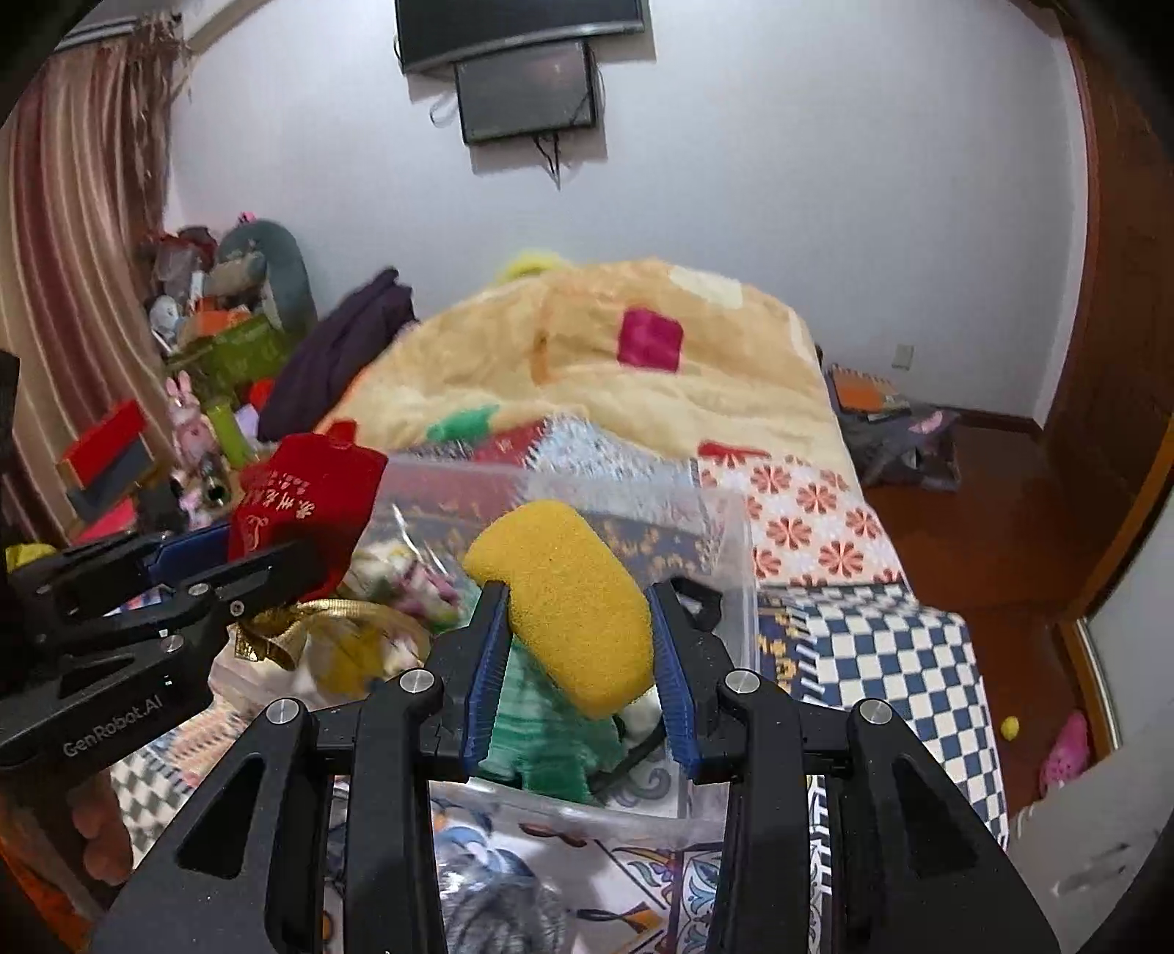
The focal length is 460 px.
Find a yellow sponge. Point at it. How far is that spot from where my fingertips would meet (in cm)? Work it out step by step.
Where the fingertips would meet: pixel (577, 612), depth ≈ 12.9 cm
Yellow sponge: pixel (577, 607), depth ≈ 11.6 cm
Ahead = object depth - fingertip depth = 11.6 - 12.9 = -1.3 cm
Right of the fingertips ≈ 0.0 cm
Down from the fingertips ≈ -0.5 cm
Distance = sqrt(ahead^2 + right^2 + down^2) = sqrt((-1.3)^2 + 0.0^2 + (-0.5)^2) = 1.4 cm
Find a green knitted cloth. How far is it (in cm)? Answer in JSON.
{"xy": [544, 740], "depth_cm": 14.1}
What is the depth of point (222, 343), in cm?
111.9
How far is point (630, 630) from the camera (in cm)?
11.5
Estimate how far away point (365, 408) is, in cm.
60.0
